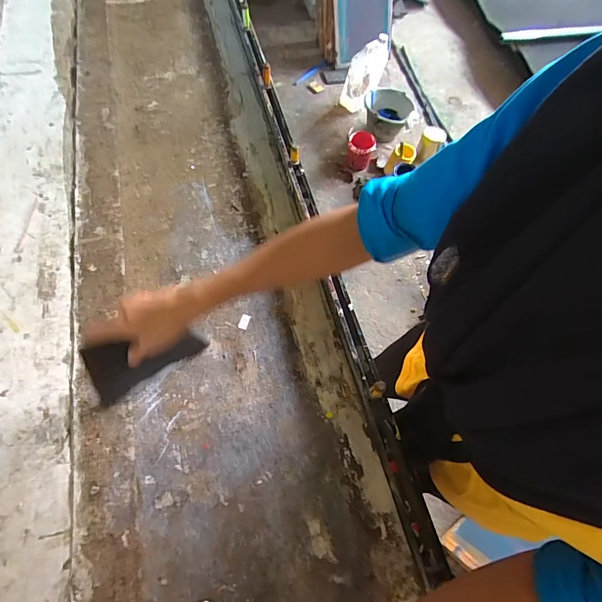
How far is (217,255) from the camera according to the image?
59.2cm

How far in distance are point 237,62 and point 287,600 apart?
0.961 metres

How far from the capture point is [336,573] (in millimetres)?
407

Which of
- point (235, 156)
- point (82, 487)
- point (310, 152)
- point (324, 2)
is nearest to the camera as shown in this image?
point (82, 487)

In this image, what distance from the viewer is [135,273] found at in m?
0.569

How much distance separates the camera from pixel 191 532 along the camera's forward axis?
42.0 centimetres

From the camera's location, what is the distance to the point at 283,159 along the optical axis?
2.214ft

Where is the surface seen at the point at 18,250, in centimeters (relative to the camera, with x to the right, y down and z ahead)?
(-44.5, -7.9, 57.5)

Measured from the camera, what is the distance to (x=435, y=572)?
0.389 m

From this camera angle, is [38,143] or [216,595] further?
[38,143]

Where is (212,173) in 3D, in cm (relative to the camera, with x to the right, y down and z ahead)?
(-16.4, -23.7, 67.5)

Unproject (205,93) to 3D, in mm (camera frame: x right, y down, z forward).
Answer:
(-201, -433, 764)

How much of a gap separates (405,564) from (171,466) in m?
0.297

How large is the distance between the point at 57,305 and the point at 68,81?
1.765ft

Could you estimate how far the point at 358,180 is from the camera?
1.811 metres

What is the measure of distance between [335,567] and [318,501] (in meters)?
0.067

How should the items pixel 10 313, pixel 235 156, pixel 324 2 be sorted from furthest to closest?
pixel 324 2
pixel 235 156
pixel 10 313

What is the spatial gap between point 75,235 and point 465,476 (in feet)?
2.164

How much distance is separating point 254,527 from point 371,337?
1037 mm

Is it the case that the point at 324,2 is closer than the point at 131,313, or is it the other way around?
the point at 131,313

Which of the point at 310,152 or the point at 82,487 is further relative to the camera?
the point at 310,152

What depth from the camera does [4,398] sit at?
47.4 centimetres

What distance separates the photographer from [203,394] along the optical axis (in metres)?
0.491
